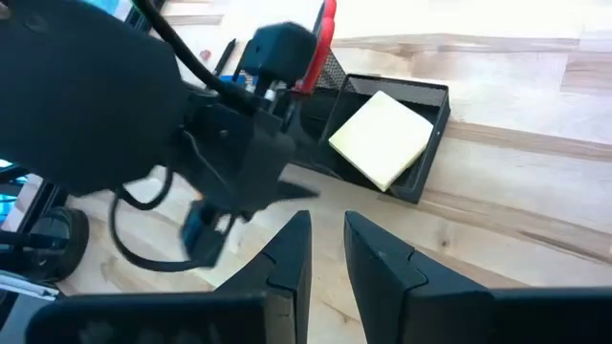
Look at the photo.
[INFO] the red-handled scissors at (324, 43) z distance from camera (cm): 24.8
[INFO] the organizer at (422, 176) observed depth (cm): 30.0
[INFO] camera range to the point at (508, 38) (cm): 32.0
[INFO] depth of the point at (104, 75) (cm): 10.7
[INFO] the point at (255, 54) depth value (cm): 22.7
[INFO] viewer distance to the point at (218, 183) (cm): 16.9
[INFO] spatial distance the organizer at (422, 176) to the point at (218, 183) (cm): 20.7
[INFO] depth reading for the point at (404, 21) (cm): 38.1
